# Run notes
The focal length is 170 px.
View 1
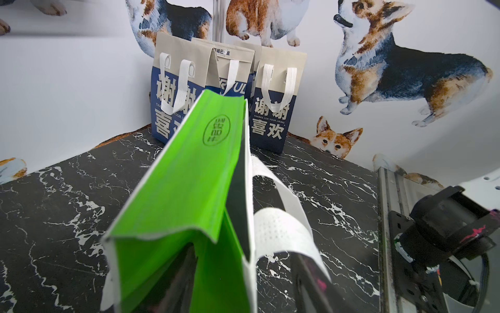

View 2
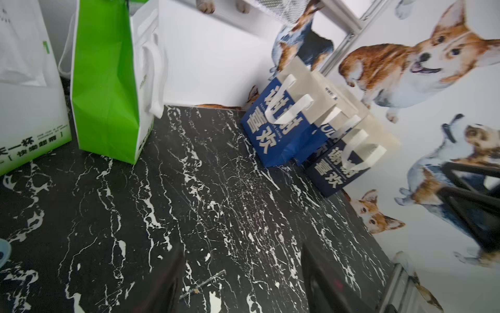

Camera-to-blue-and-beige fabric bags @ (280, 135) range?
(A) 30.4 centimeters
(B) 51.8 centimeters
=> (B)
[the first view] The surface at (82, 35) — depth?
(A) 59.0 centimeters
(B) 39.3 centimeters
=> (B)
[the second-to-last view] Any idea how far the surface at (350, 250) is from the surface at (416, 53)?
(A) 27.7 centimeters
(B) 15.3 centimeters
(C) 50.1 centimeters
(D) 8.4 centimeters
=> (C)
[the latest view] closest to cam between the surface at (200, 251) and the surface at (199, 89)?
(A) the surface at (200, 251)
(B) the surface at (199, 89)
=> (A)
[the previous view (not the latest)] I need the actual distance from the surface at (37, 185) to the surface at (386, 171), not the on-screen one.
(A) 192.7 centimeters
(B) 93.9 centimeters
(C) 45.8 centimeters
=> (B)
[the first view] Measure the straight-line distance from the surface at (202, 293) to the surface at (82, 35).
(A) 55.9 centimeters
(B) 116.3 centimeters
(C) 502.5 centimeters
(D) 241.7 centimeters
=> (A)
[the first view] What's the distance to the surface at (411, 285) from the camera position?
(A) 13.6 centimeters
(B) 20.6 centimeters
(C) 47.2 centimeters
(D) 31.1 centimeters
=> (D)
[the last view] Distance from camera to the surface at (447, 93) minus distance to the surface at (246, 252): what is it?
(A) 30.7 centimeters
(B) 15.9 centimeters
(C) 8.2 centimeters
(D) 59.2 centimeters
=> (B)
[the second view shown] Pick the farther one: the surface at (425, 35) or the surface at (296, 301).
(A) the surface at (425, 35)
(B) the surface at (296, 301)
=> (A)
